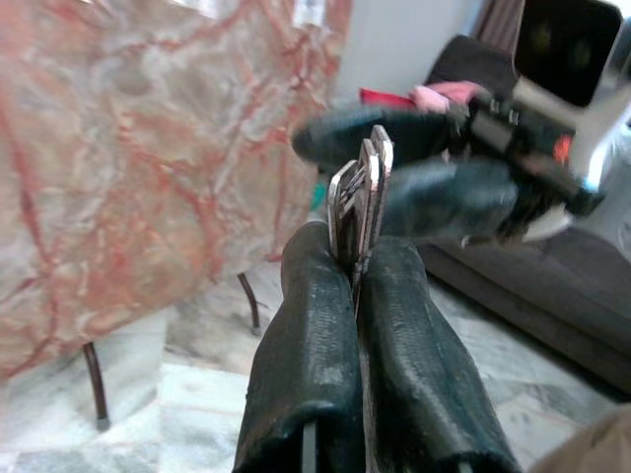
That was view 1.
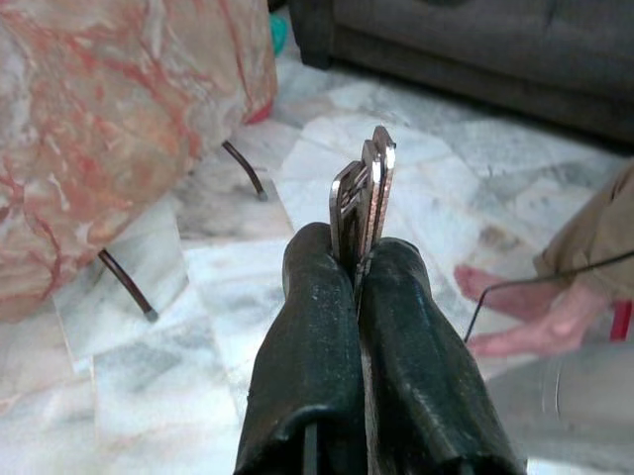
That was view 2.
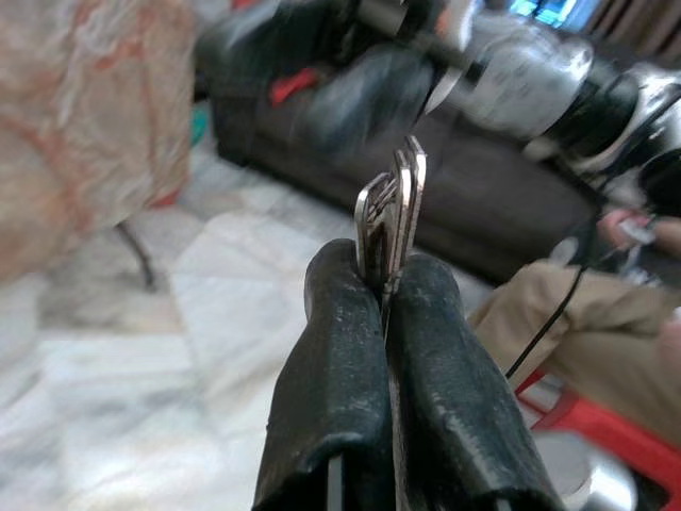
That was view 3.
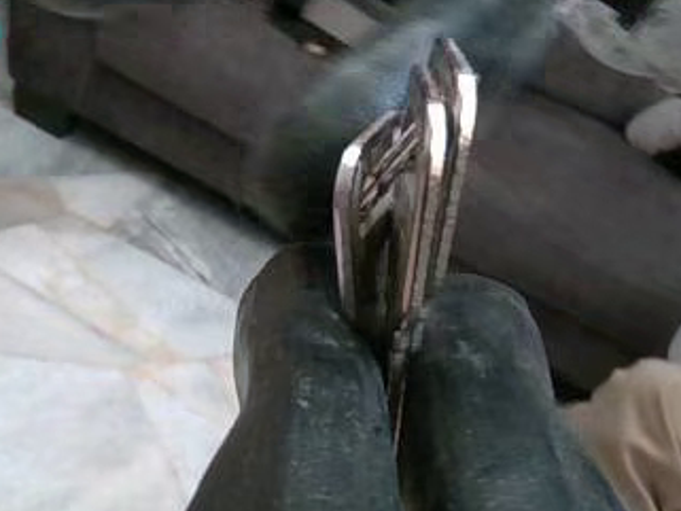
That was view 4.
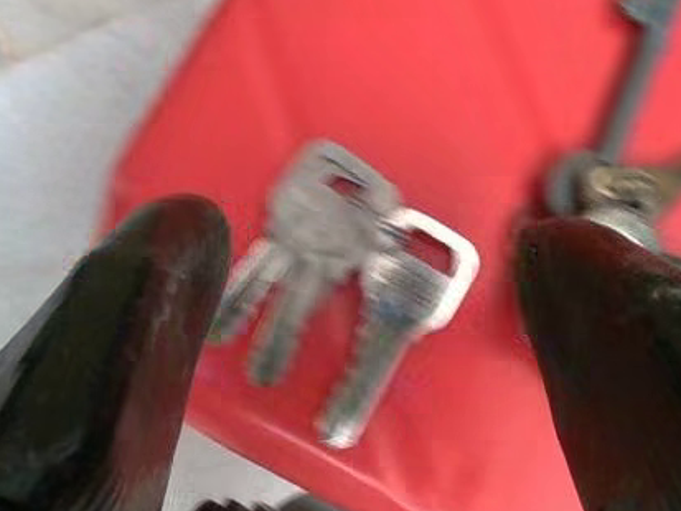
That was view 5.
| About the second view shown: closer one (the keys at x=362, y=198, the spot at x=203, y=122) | keys at x=362, y=198 |
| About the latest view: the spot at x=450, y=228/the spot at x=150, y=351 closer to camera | spot at x=150, y=351 |
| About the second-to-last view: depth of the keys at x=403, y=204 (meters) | 0.077 |
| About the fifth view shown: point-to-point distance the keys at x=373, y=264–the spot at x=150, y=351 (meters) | 0.072 |
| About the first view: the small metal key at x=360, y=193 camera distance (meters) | 0.076 |
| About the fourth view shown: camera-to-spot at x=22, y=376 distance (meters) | 1.164 |
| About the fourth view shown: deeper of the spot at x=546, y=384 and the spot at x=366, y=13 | spot at x=366, y=13 |
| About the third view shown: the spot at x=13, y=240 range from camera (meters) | 0.751 |
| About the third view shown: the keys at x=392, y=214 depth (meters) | 0.074 |
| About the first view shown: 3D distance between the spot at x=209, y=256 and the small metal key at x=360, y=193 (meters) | 0.901 |
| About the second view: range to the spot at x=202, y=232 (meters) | 1.086 |
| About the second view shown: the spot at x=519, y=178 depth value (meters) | 1.285 |
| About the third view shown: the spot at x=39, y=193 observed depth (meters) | 0.761 |
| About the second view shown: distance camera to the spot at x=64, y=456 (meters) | 0.764 |
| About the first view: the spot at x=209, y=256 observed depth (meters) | 0.934 |
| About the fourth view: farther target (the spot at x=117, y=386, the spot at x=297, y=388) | spot at x=117, y=386 |
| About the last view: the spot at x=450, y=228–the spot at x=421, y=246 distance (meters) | 0.007 |
